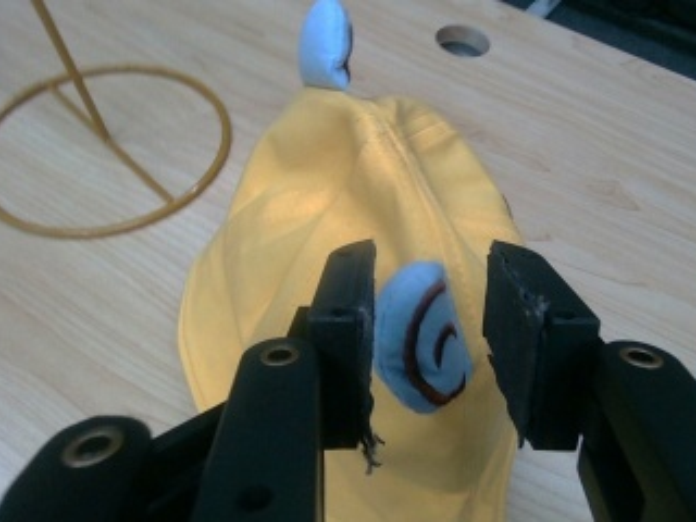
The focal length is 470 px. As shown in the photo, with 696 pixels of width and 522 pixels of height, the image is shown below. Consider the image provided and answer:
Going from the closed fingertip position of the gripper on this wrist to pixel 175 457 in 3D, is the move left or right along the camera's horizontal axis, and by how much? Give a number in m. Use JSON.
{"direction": "left", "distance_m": 0.040}

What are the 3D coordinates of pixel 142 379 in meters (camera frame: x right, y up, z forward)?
(-0.103, -0.060, 0.247)

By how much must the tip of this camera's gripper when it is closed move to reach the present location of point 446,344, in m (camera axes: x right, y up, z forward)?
(0.006, -0.014, 0.000)

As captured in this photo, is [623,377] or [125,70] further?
[125,70]

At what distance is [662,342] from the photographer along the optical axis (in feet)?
0.871

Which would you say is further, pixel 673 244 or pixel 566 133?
pixel 566 133

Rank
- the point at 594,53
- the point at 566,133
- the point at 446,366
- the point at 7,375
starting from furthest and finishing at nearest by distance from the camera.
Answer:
the point at 594,53 > the point at 566,133 > the point at 7,375 > the point at 446,366

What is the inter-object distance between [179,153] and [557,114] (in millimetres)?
290

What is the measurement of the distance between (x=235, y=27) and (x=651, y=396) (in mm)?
436

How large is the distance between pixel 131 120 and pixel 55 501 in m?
0.343

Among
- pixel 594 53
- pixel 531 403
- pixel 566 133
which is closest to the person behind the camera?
pixel 531 403

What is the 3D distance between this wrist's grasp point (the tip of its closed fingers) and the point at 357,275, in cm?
2.9

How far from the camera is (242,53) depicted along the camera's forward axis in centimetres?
39.2

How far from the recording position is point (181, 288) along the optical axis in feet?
0.903

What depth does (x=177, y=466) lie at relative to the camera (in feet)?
0.210

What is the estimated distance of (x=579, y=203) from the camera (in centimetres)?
32.0

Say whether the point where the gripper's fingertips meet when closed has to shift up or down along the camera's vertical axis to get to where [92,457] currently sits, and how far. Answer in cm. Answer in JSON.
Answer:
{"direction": "down", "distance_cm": 1.6}

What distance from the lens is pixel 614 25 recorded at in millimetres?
1534

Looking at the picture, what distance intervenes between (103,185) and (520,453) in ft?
0.963

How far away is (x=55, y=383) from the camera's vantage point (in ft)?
0.802

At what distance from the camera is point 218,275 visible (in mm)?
249

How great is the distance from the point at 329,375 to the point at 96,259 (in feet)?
0.826

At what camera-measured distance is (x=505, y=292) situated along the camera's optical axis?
8.8 cm

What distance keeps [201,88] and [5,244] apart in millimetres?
168

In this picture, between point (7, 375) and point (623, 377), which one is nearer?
point (623, 377)

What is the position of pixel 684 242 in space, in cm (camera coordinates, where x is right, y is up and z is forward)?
(23.0, 1.3, 30.5)

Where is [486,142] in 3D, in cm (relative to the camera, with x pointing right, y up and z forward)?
(10.4, 8.9, 34.9)
